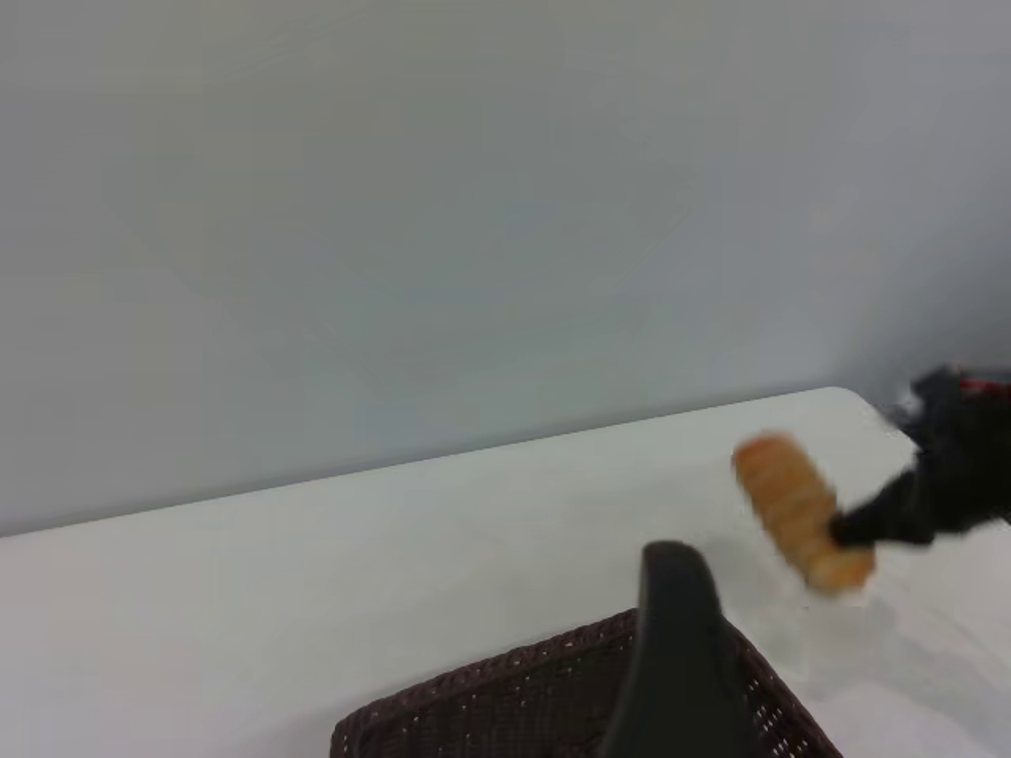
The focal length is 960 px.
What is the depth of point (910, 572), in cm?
91.9
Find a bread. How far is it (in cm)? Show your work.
Location: (795, 504)
Edge pixels: (771, 535), (832, 493)
Apparent span = √((832 - 771)² + (535 - 493)²) = 74 px
Real span ≈ 5.1 cm
Depth = focal length × real span / apparent span = 960 × 5.1 / 74 = 66.2 cm
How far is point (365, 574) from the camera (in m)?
0.81
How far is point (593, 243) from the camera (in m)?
0.84
